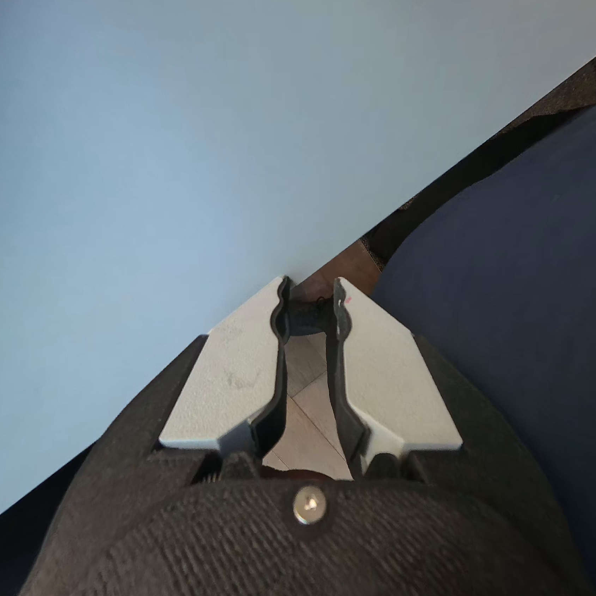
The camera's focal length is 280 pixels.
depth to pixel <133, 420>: 2.7 inches
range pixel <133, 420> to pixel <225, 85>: 6.0 inches
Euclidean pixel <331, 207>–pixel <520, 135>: 7.1 inches
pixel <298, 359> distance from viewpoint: 37.1 inches
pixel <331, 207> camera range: 6.1 inches
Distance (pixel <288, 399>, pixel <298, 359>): 5.6 inches
